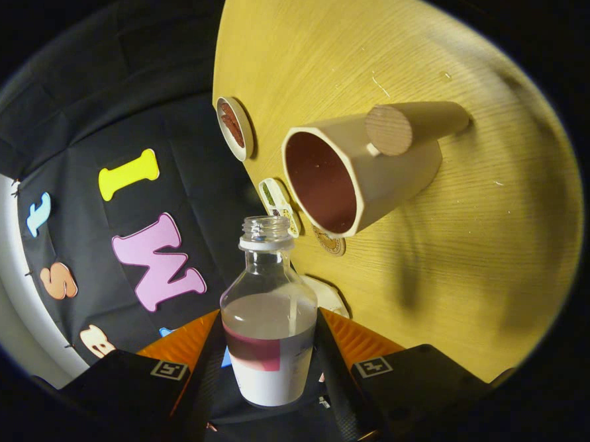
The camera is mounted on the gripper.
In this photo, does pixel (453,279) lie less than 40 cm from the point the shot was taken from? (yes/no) yes
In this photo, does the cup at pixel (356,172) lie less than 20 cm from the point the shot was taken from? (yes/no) yes
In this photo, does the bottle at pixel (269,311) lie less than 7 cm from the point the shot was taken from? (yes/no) no
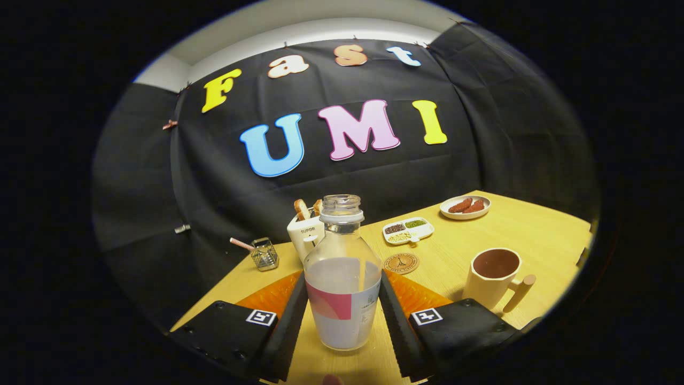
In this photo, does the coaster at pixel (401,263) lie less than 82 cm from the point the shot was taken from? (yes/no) yes
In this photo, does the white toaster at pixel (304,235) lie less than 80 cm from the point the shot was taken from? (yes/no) yes
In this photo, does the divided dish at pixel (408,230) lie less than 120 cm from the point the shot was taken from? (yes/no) yes
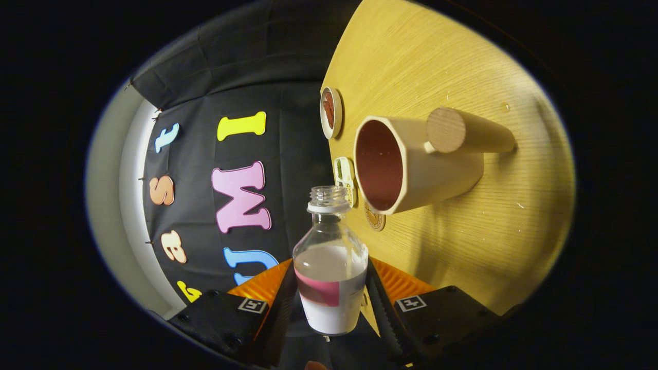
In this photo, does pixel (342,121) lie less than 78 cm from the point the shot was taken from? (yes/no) yes
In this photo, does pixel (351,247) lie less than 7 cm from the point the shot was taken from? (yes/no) no
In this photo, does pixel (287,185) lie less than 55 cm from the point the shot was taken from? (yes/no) no
